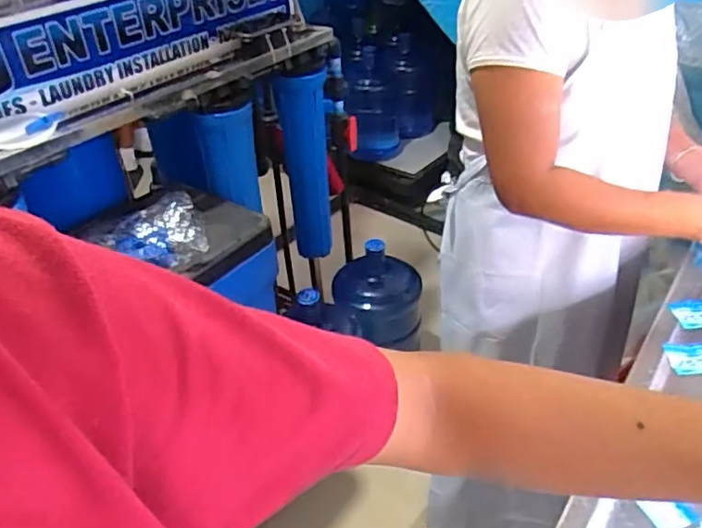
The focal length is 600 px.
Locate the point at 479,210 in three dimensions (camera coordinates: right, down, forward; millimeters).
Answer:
(205, -85, 949)

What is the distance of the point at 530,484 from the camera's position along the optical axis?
334mm

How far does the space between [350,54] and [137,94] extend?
160.9 centimetres

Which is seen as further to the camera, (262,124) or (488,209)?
(262,124)

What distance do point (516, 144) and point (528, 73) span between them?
3.96 inches

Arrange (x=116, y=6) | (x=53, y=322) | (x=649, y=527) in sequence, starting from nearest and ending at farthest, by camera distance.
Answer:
(x=53, y=322), (x=649, y=527), (x=116, y=6)

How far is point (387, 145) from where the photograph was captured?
247.4cm

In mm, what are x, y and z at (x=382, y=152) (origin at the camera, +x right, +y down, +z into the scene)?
(135, -472, 2519)

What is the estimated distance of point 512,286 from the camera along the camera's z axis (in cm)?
96.4

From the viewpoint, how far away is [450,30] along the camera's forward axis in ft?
6.433

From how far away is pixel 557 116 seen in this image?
2.497 feet

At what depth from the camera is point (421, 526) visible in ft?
5.128

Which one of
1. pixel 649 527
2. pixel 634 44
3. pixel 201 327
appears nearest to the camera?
pixel 201 327

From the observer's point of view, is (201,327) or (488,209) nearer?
(201,327)

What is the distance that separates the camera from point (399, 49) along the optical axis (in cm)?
257.1

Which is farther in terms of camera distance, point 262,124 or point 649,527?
point 262,124

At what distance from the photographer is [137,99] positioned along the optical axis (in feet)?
3.515

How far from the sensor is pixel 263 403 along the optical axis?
26.3 cm

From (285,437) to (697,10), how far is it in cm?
159.8

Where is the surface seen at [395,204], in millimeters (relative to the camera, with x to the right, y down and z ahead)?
(187, -249, 2483)

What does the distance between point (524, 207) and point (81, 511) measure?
715mm

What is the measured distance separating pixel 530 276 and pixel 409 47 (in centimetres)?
187.8

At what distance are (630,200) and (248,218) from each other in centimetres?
67.0
